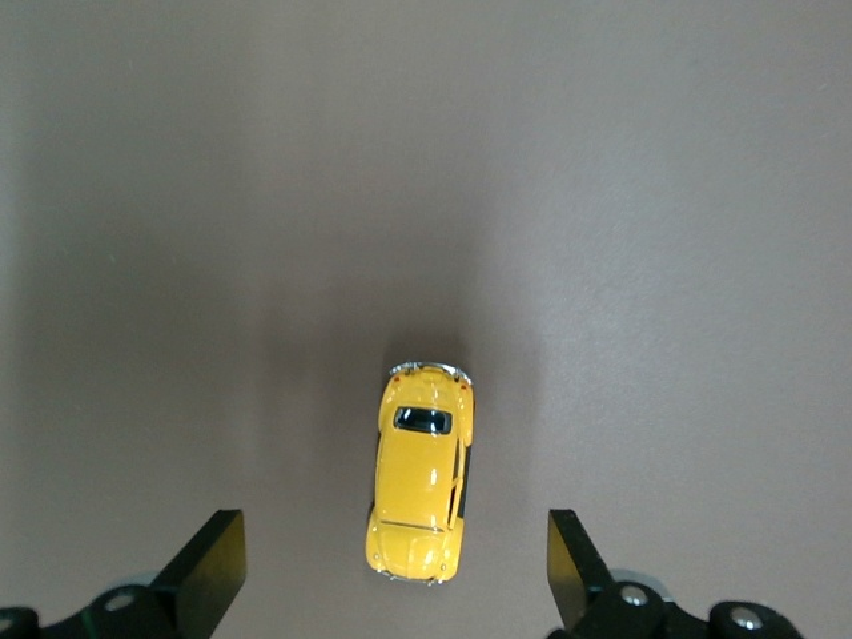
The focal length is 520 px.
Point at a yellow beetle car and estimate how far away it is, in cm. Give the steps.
Location: (416, 529)
Edges: (410, 579), (432, 364)
Size in pixels = sqrt((432 - 410)**2 + (579 - 364)**2) = 216 px
Actual size ~ 10.0 cm
Distance from the camera = focal length * actual size / size in pixels = 520 * 10.0 / 216 = 24.1 cm
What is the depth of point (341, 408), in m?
0.270
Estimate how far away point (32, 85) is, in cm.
27.6
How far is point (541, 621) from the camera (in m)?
0.266
